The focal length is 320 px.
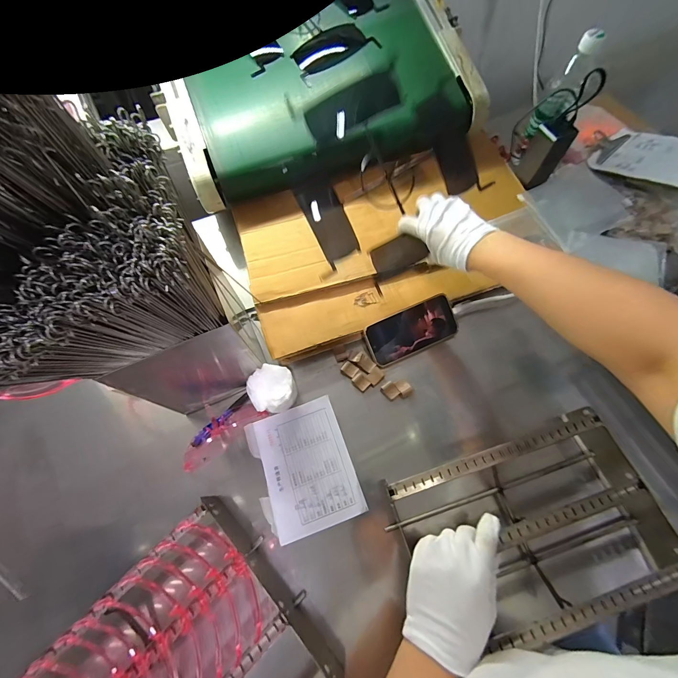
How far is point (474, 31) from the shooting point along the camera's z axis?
0.840 meters

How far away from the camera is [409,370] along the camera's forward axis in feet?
2.718

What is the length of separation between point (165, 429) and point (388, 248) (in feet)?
1.812

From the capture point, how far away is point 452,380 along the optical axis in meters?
0.760

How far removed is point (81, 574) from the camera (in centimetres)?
45.5

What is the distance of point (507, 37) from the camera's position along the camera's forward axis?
789 mm

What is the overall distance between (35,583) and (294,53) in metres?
0.982

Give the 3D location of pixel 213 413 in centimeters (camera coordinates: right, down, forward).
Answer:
(-20.5, 12.1, 51.7)

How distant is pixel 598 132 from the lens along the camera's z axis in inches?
27.81

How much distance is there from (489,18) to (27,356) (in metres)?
1.174

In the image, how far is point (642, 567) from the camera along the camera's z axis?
16.26 inches

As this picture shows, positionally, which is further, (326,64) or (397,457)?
(397,457)

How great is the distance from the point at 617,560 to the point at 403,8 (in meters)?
1.032

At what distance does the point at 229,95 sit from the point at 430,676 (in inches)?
35.21

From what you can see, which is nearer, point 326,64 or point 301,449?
point 301,449

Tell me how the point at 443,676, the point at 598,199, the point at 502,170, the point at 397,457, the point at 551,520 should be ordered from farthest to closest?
the point at 397,457
the point at 502,170
the point at 598,199
the point at 551,520
the point at 443,676

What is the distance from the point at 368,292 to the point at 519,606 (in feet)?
1.715

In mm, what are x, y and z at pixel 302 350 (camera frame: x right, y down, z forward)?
(-60, 20, 532)

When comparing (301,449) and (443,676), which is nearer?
(443,676)

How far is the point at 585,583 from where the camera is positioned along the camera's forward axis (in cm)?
41.3

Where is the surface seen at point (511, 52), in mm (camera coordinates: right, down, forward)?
(433, -717, 796)

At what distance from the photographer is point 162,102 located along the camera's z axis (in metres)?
0.600

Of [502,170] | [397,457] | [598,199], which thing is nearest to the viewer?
[598,199]
